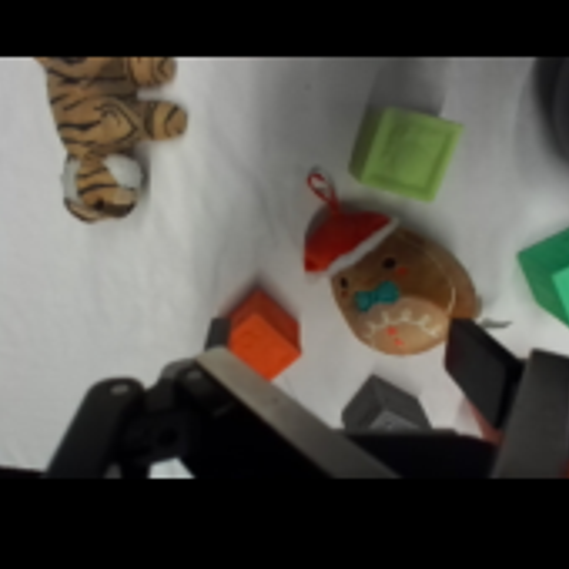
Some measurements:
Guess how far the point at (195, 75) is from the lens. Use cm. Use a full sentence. Measured from the camera, the point at (195, 75) is 31.0 centimetres away.
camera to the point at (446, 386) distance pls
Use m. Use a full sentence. The point at (446, 386) sits 0.415 metres from the camera.
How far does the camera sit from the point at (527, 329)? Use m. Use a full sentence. The estimated depth of the point at (527, 329) from the camera is 0.392 metres.
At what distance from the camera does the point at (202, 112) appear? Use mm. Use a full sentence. The distance between the lens and the point at (202, 112) is 320 millimetres.
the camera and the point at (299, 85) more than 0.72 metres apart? nope
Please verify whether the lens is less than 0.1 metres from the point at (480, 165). nope
